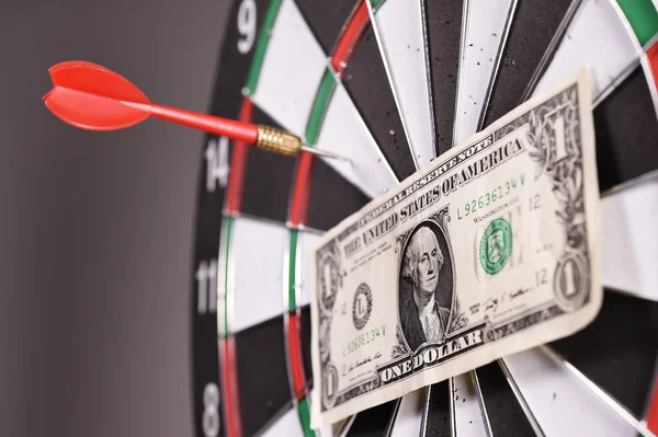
The dollar bill near (x=463, y=259) is at a depth of 0.450 metres.
The dollar bill near (x=463, y=259) and pixel (x=390, y=54) sit about 0.103 metres from each other.
The estimated depth of pixel (x=262, y=226) from the camera is 0.596 metres.
